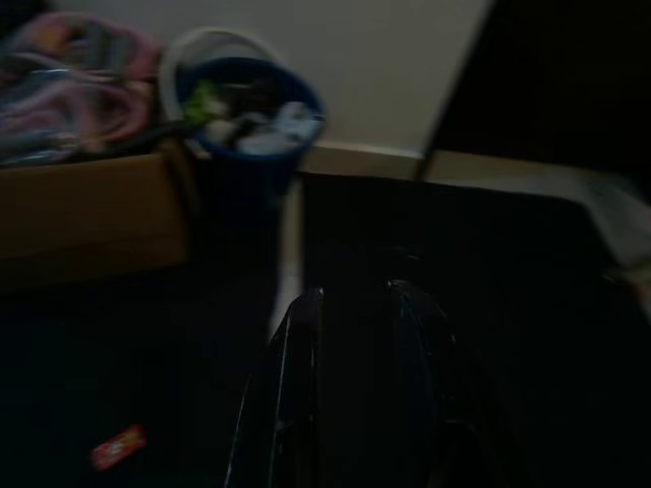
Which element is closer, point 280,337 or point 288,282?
point 280,337

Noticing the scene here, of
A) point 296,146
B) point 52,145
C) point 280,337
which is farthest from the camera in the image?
point 296,146

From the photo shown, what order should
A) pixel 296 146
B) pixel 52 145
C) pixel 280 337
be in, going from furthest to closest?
1. pixel 296 146
2. pixel 52 145
3. pixel 280 337

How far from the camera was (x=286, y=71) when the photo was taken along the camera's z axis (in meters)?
0.89

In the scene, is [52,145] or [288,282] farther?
[288,282]

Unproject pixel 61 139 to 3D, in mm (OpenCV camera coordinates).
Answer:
(-413, -156, 638)

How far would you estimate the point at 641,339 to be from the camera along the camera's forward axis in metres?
0.96

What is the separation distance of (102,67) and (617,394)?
1.21 m

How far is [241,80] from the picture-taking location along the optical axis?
0.89m

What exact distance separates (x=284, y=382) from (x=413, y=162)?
111.4 cm

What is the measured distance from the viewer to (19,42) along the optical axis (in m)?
0.65

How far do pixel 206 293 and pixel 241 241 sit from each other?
0.15 meters

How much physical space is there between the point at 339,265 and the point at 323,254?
0.05 meters

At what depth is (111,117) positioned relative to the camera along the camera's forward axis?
709 mm

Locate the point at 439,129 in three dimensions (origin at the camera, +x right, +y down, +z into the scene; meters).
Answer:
(0.293, -0.282, 1.051)

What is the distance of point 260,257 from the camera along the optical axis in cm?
95.7

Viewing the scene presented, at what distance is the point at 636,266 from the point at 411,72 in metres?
0.71

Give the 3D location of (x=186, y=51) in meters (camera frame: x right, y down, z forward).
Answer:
(-0.269, -0.365, 0.792)

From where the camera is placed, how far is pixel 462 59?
90.8 cm

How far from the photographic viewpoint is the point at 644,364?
3.016 feet

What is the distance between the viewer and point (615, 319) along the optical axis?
3.217ft

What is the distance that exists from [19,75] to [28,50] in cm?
5.4
